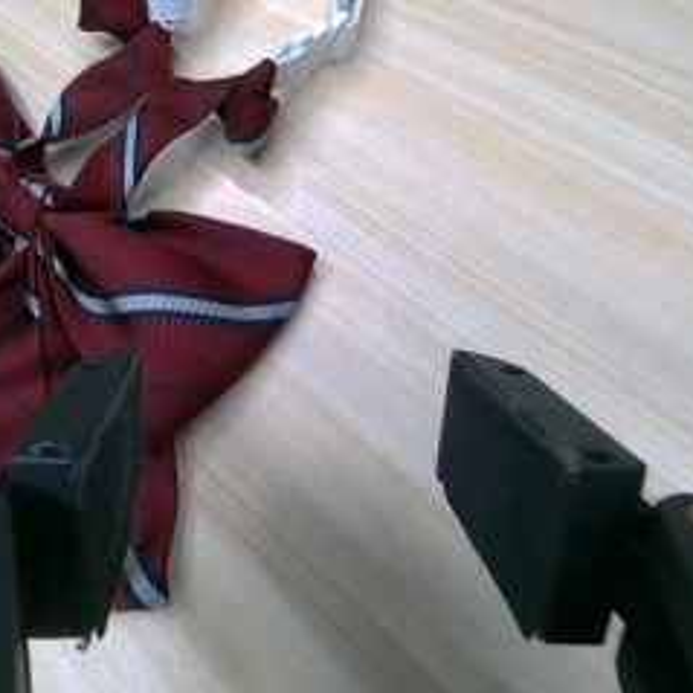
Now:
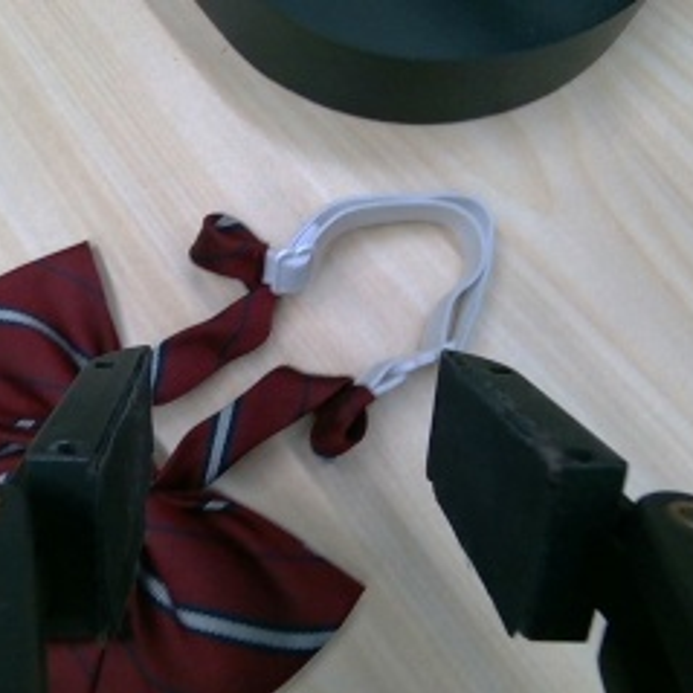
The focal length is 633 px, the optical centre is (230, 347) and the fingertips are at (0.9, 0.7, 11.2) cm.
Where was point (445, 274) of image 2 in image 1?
out of view
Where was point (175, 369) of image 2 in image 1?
[79, 110]
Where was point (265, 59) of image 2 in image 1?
out of view
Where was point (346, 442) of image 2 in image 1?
[260, 125]
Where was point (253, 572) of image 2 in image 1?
[190, 258]
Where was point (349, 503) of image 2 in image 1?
[282, 196]
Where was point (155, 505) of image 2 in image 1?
[73, 227]
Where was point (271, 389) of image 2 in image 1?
[171, 99]
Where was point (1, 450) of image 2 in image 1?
out of view
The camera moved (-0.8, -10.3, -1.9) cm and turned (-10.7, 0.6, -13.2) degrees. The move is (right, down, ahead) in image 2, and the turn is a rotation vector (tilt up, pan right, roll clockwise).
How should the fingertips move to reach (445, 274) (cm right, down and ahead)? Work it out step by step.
Same point in image 1: out of view, so can't triangulate
Depth by eye ≈ 17.7 cm
Right of the camera = (x - centre x) × depth / focal length = (445 - 230) × 17.7 / 633 = 6.0 cm
Down from the camera = (y - centre y) × depth / focal length = (274 - 347) × 17.7 / 633 = -2.0 cm
Offset = (right, down, depth) - fingertips = (6.0, -2.0, 17.7) - (0.9, 0.7, 11.2) = (5.1, -2.7, 6.5) cm
Would the fingertips close on that exact spot? no
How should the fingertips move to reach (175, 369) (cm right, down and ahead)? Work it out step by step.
Same point in image 1: (79, 110)
Lens distortion: small
With the camera's turn undone = (79, 110) rotated by (10.7, -0.6, 13.2) degrees = (135, -70)
Disparity in y = -70 - 369 = -439 px
Pixels from centre = -70 - 347 = -417 px
Depth = (focal length × move down - pixels from centre × move ahead) / disparity = (633 × (-10.3) - (-417) × (-1.9)) / (-439) = (-6519.9 - 792.3) / (-439) = -7312.2 / (-439) = 16.7 cm
Right of the camera = (x - centre x) × depth / focal length = (175 - 230) × 16.7 / 633 = -1.5 cm
Down from the camera = (y - centre y) × depth / focal length = (369 - 347) × 16.7 / 633 = 0.6 cm
Offset = (right, down, depth) - fingertips = (-1.5, 0.6, 16.7) - (0.9, 0.7, 11.2) = (-2.4, -0.1, 5.5) cm
Would the fingertips close on that exact spot? no
